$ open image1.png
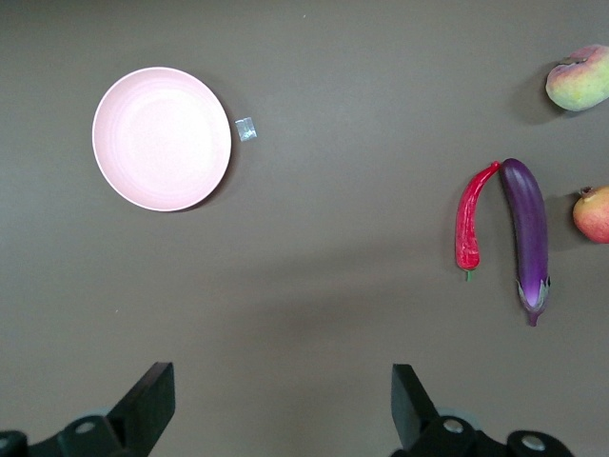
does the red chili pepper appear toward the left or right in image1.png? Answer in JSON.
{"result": "right"}
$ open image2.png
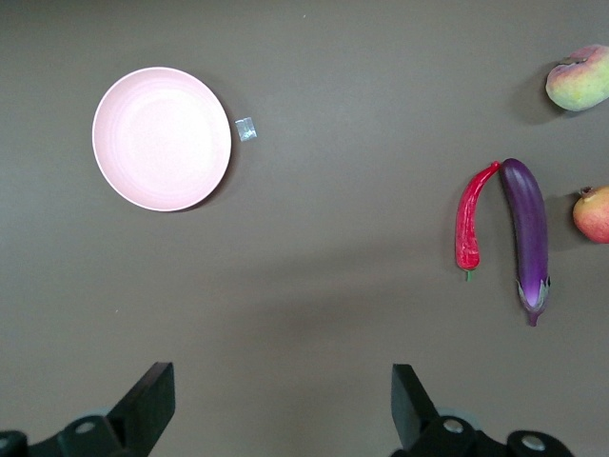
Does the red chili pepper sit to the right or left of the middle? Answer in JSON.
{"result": "right"}
